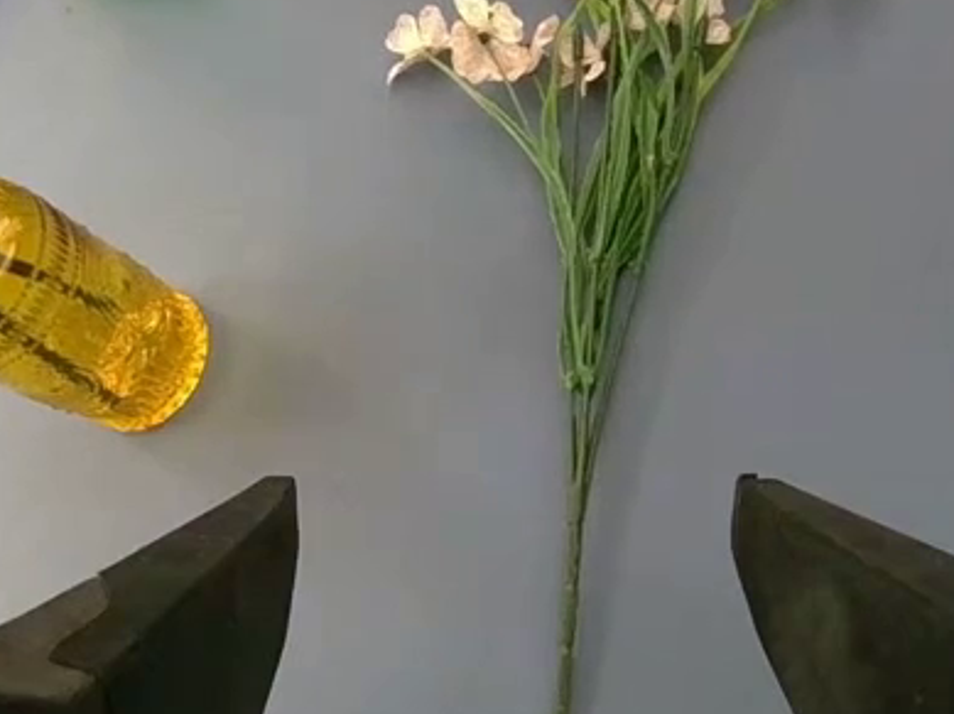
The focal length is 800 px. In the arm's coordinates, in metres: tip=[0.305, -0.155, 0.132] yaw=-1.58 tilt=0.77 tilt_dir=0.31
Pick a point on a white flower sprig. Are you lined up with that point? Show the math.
White flower sprig: pixel (648, 35)
Where the gripper would land if lowered vertically: (624, 602)
Offset right in the picture: about 0.026 m
Offset up in the picture: about 0.183 m
Picture right, in the arm's axes = (cos(yaw), sin(yaw)) = (cos(-1.58), sin(-1.58)) = (-0.009, -1.000)
Picture up, in the arm's axes = (-sin(yaw), cos(yaw)) = (1.000, -0.009)
Move = offset right * picture right + offset up * picture up = 0.026 * (-0.009, -1.000) + 0.183 * (1.000, -0.009) = (0.183, -0.028) m
Goal = tip + move = (0.305, -0.155) + (0.183, -0.028) = (0.488, -0.183) m
Length of the move = sqrt(0.183^2 + (-0.028)^2) = 0.185 m
Lined up (within 0.02 m)? 0.185 >= 0.02, so no
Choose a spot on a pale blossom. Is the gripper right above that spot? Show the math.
Pale blossom: pixel (420, 35)
Where the gripper would land if lowered vertically: (624, 602)
Offset right in the picture: about -0.060 m
Offset up in the picture: about 0.219 m
Picture right, in the arm's axes = (cos(yaw), sin(yaw)) = (cos(-1.58), sin(-1.58)) = (-0.009, -1.000)
Picture up, in the arm's axes = (-sin(yaw), cos(yaw)) = (1.000, -0.009)
Move = offset right * picture right + offset up * picture up = -0.060 * (-0.009, -1.000) + 0.219 * (1.000, -0.009) = (0.220, 0.058) m
Goal = tip + move = (0.305, -0.155) + (0.220, 0.058) = (0.525, -0.097) m
Length of the move = sqrt(0.220^2 + 0.058^2) = 0.228 m
Lined up (within 0.02 m)? 0.228 >= 0.02, so no
